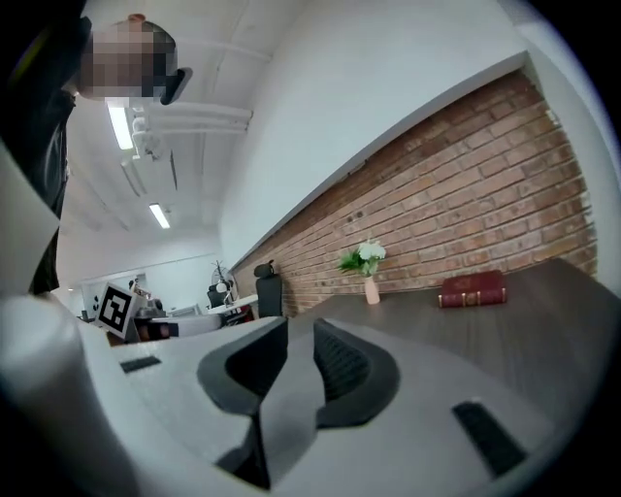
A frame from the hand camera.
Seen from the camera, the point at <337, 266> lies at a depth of 982 millimeters.
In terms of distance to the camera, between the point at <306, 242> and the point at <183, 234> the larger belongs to the point at <183, 234>.
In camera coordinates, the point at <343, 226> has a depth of 884 millimeters.
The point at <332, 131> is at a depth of 635 millimeters.
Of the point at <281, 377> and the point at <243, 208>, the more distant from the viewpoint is the point at <243, 208>.
